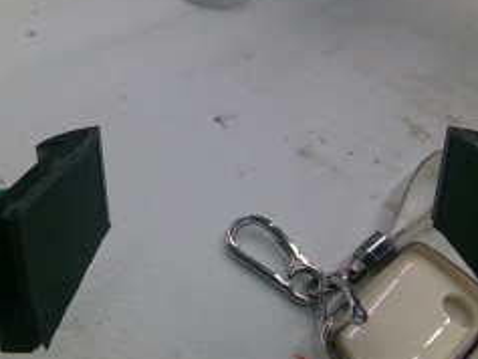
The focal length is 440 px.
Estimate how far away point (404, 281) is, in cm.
16.6
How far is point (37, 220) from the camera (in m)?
0.072
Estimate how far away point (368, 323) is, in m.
0.153
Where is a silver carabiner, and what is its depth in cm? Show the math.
Position in the image: (299, 263)
Edge pixels: (232, 223), (321, 294)
Size in pixels = sqrt((321 - 232)^2 + (294 - 223)^2) = 114 px
Real size: about 4.7 cm
Distance from the camera = focal length * real size / size in pixels = 440 * 4.7 / 114 = 18.1 cm
